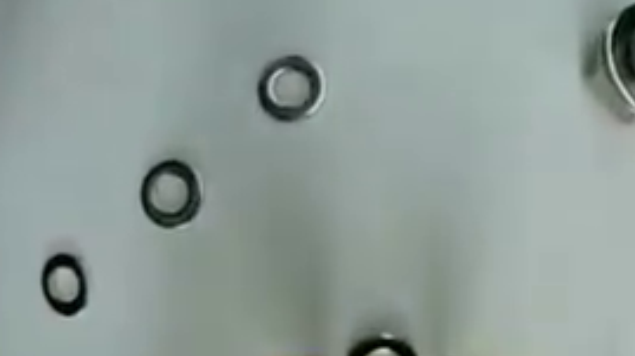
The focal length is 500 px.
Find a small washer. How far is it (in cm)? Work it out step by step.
Location: (291, 64)
Edges: (258, 88), (324, 88)
Span in the image = 324 - 258 = 66 px
True span ~ 1.9 cm
Depth = focal length * true span / span in the image = 500 * 1.9 / 66 = 14.4 cm
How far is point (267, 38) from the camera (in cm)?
14.1
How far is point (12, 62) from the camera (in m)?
0.142
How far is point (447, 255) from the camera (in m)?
0.128
